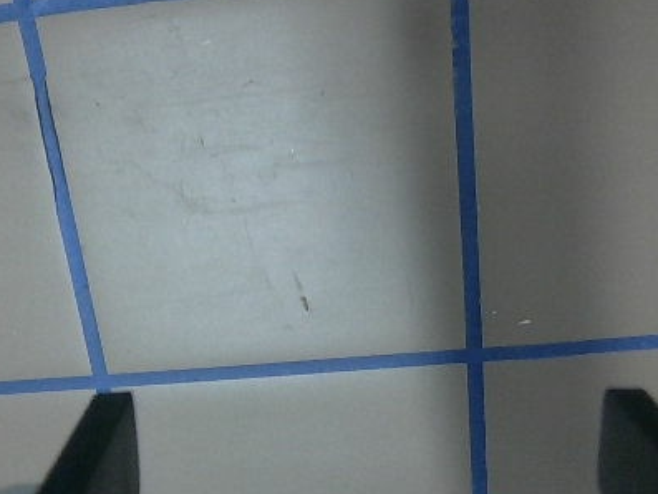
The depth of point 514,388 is 49.6 cm.
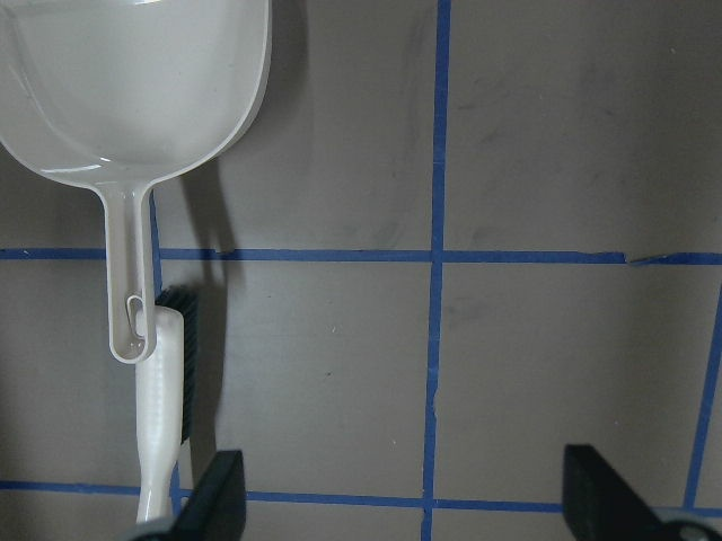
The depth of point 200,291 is 45.8 cm.
